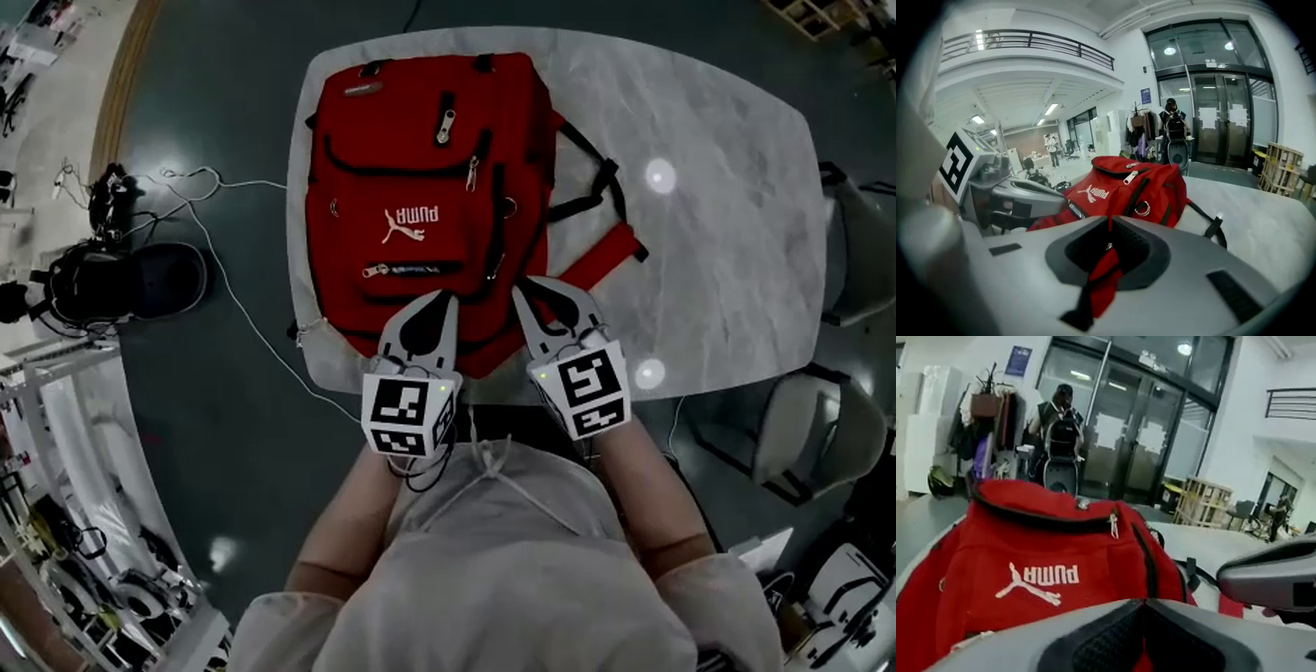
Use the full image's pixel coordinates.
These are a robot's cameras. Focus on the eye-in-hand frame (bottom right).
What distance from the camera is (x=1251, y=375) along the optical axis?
2.82m

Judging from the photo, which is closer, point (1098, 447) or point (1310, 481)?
point (1098, 447)

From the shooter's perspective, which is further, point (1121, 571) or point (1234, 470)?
point (1234, 470)

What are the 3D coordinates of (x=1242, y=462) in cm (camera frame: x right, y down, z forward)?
(315.3, -103.2, 352.7)

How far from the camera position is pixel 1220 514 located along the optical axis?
2.40m

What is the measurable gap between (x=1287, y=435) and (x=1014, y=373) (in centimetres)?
509.4

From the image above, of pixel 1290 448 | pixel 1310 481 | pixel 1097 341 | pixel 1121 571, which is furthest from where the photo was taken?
pixel 1310 481

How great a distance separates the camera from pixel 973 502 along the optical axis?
230mm

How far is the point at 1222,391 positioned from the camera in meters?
3.11

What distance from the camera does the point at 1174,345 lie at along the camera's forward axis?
274.1cm

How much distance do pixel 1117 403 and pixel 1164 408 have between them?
92.6 centimetres

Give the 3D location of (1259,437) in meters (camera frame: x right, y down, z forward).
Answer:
(3.610, -1.668, 3.346)

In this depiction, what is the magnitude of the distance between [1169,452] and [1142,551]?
3.58 m

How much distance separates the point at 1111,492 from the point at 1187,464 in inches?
69.00

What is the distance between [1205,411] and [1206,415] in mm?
87

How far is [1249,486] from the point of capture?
12.586 feet

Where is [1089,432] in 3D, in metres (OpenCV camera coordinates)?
(-0.306, -1.194, 3.021)

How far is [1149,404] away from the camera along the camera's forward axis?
10.027ft

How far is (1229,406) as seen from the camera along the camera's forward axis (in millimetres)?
3001

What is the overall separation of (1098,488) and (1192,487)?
1.67m

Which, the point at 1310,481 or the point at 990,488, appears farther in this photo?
the point at 1310,481

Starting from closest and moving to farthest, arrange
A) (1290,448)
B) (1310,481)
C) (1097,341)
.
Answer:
(1097,341), (1290,448), (1310,481)

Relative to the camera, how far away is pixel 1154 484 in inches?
142.03
